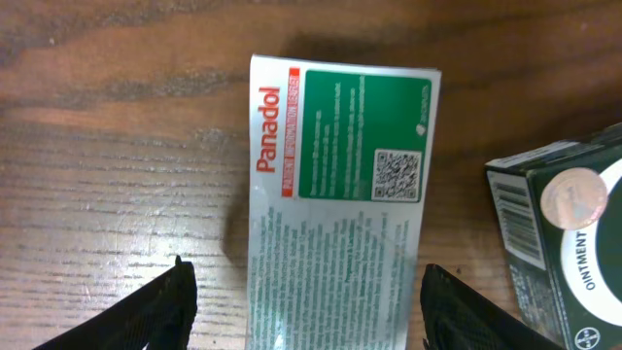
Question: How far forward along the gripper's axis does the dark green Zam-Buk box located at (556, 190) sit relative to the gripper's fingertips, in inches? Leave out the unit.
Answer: 0.3

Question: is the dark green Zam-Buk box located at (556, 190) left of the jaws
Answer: no

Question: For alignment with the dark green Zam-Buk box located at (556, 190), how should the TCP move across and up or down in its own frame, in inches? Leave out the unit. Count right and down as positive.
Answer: 2.8, -1.2

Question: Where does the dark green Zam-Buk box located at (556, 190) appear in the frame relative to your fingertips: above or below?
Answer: above

